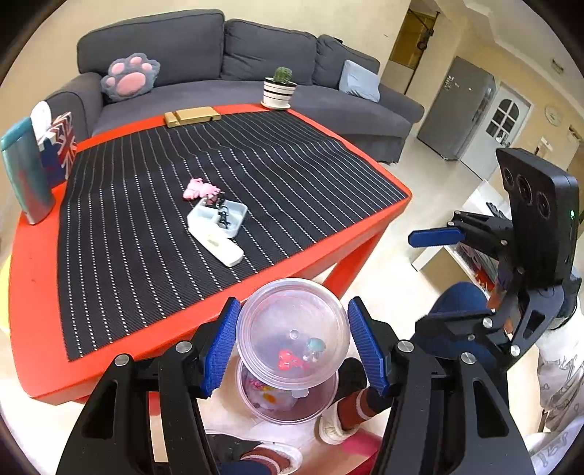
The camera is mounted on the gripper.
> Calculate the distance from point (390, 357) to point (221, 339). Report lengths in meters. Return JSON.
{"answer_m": 0.068}
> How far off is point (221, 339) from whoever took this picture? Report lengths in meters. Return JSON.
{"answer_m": 0.085}
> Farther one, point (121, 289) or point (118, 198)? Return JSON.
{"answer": "point (118, 198)"}
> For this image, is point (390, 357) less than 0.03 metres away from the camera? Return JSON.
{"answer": false}
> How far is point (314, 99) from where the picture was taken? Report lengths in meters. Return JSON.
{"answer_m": 0.903}
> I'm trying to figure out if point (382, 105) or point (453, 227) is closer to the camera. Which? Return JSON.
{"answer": "point (453, 227)"}
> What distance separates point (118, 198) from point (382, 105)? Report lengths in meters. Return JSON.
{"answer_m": 1.966}
